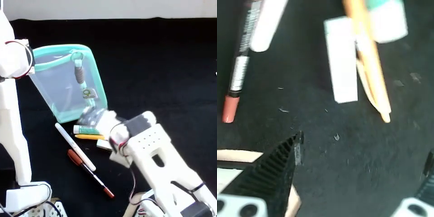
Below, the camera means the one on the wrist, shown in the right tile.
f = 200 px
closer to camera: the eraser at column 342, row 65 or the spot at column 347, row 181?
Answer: the eraser at column 342, row 65
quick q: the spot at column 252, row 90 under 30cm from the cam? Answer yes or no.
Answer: yes
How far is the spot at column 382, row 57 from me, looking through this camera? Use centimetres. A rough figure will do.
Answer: 18cm
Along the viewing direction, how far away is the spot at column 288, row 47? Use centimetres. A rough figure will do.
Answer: 17cm
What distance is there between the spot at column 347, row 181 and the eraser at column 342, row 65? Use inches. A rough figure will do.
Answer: 5in
